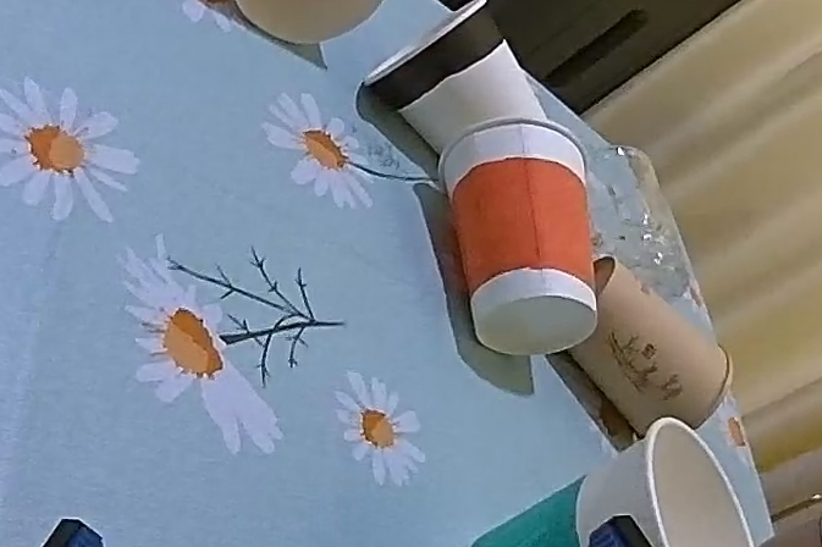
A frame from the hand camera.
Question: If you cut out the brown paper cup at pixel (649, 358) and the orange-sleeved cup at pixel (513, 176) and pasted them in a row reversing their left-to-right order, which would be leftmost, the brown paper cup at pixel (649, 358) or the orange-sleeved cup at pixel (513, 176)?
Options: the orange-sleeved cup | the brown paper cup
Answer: the brown paper cup

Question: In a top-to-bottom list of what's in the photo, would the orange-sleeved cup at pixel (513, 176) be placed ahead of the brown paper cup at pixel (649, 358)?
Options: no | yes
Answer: yes

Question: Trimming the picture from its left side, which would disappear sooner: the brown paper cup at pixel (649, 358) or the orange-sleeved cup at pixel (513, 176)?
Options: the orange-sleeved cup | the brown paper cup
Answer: the orange-sleeved cup

